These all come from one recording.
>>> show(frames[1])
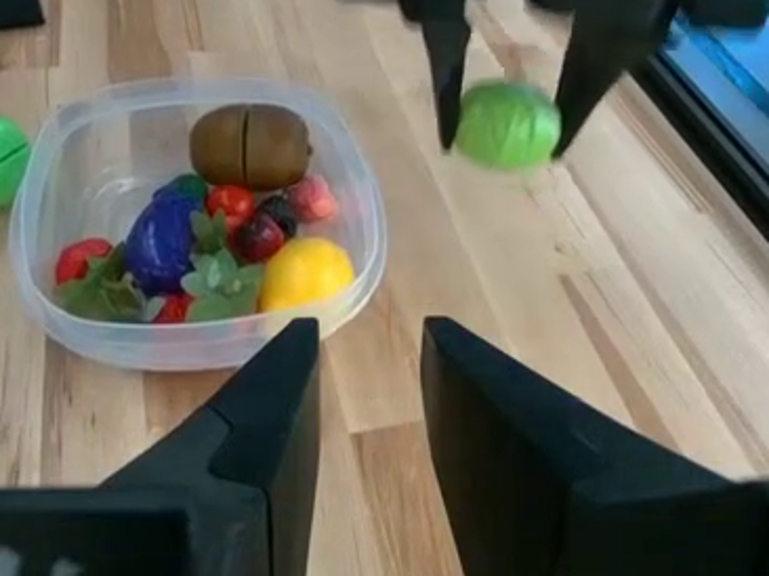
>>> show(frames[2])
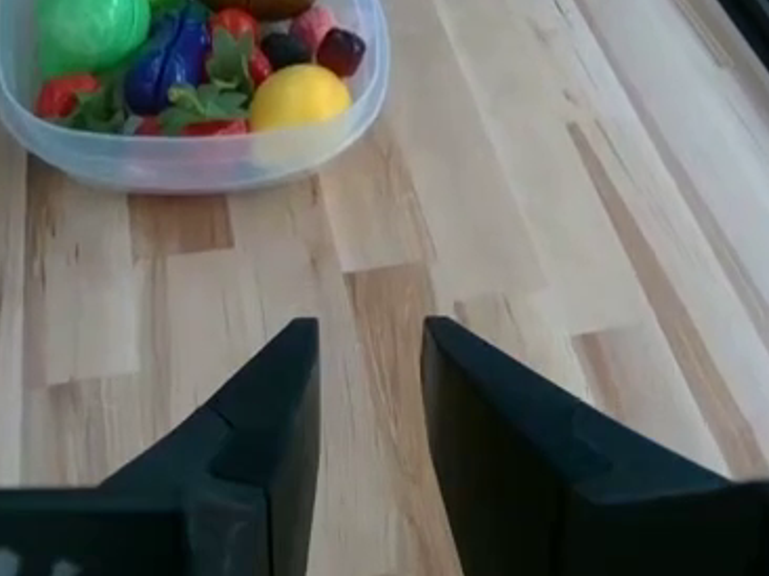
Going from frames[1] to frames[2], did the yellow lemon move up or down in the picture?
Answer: Up
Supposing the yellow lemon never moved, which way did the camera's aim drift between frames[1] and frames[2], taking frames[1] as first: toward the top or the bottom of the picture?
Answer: The bottom
